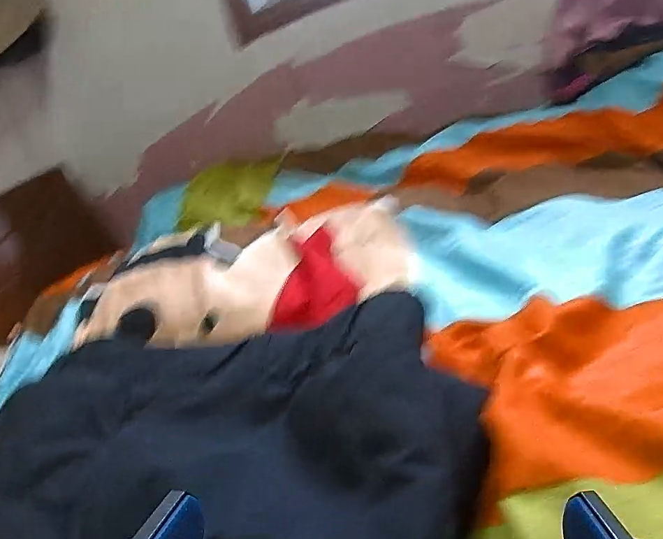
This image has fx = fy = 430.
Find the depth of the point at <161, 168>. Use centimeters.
139.1
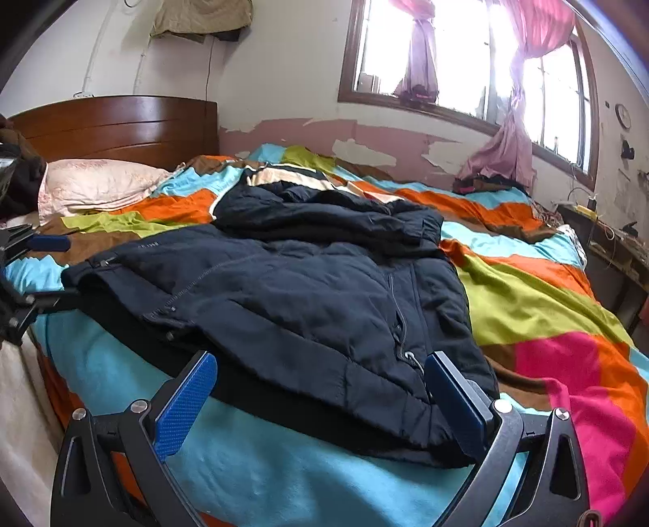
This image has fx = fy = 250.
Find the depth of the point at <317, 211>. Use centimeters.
44.6
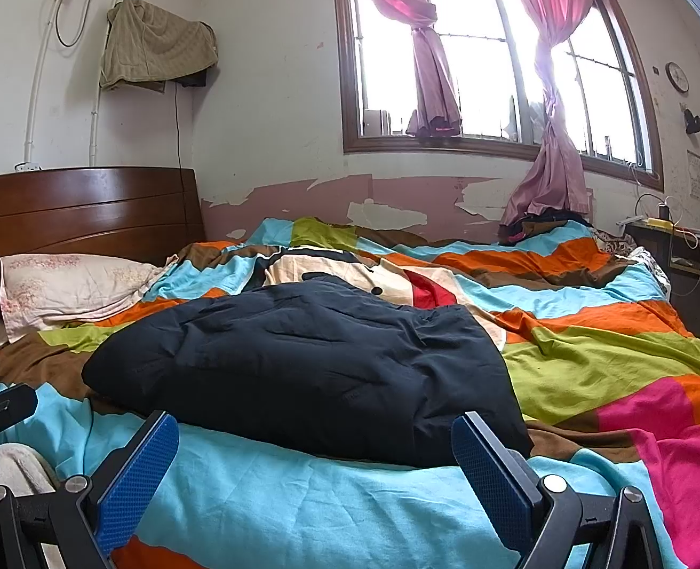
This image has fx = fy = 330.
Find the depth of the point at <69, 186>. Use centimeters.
88.0
